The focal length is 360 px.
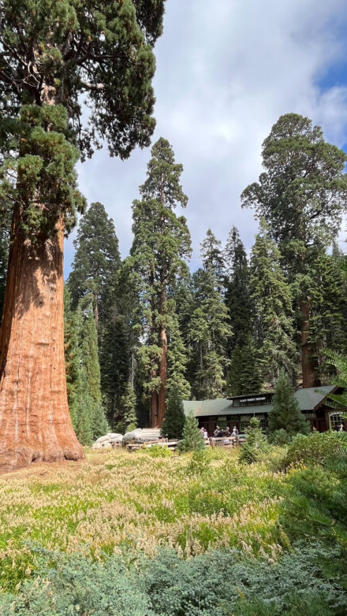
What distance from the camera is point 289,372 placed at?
33.1m

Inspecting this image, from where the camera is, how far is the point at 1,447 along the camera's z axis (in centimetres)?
979

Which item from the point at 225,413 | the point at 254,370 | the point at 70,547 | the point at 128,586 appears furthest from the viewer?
the point at 254,370

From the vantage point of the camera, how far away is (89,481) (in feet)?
24.4

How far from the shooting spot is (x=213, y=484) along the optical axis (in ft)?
21.7

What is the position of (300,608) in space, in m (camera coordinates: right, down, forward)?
(0.65, 1.53, 1.73)

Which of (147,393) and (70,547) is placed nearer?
(70,547)

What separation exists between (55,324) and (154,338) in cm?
2043

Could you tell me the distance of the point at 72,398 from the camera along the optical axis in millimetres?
18404

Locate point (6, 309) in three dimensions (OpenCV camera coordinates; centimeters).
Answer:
(-559, 7, 1212)

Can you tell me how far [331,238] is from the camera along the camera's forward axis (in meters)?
31.4

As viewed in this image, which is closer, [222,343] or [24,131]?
[24,131]

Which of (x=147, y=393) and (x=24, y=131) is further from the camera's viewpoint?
(x=147, y=393)

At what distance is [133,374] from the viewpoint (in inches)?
1829

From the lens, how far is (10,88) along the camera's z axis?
44.9ft

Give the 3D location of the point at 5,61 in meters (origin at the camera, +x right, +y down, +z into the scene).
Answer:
(-5.31, -7.73, 12.03)

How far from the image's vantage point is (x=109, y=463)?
10.2m

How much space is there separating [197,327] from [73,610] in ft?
124

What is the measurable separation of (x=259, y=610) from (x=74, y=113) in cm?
1779

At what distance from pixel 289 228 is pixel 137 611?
1395 inches

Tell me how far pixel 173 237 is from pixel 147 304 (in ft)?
21.6

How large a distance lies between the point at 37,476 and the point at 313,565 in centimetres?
769

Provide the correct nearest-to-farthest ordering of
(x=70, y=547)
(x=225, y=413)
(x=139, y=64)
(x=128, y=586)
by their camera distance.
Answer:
1. (x=128, y=586)
2. (x=70, y=547)
3. (x=139, y=64)
4. (x=225, y=413)
